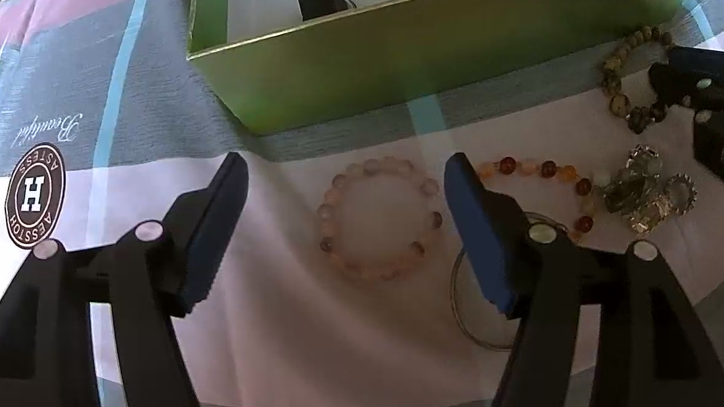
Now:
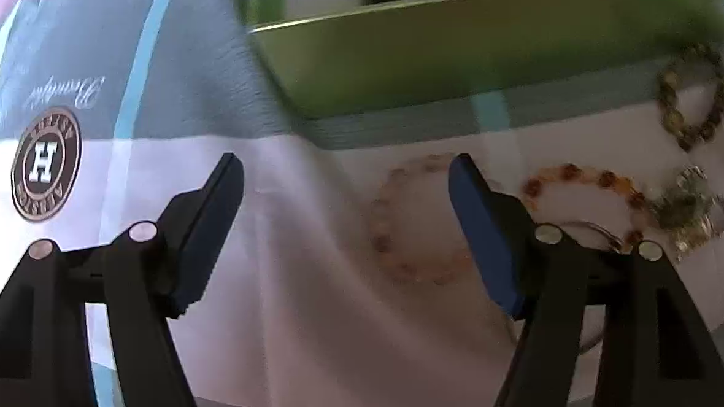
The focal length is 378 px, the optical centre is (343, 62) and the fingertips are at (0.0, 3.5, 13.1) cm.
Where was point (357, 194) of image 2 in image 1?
[305, 201]
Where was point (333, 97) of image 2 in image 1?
[276, 114]
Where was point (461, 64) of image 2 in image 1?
[394, 71]
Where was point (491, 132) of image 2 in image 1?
[427, 133]
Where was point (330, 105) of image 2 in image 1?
[274, 121]
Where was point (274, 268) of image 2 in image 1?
[235, 274]
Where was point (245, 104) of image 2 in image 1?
[204, 126]
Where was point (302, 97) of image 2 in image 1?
[248, 117]
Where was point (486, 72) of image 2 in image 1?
[420, 76]
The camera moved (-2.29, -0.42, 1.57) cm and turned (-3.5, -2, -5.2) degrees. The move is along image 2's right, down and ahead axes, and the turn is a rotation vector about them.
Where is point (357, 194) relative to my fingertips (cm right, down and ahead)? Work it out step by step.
Match in image 1: (305, 201)
Lens distortion: too large to triangulate
Estimated depth ~ 15.2 cm
Right of the camera ~ 0.6 cm
Down from the camera ~ 5.6 cm
From the fingertips = (right, down, depth) - fingertips = (0.6, 5.6, 15.2) - (0.0, 3.5, 13.1) = (0.6, 2.1, 2.1) cm
Would the fingertips close on that exact spot? no
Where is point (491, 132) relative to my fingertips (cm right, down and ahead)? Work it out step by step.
Match in image 1: (427, 133)
Lens distortion: too large to triangulate
Estimated depth ~ 15.7 cm
Right of the camera ~ 6.6 cm
Down from the camera ~ 3.1 cm
From the fingertips = (right, down, depth) - fingertips = (6.6, 3.1, 15.7) - (0.0, 3.5, 13.1) = (6.6, -0.4, 2.6) cm
Would the fingertips close on that exact spot? no
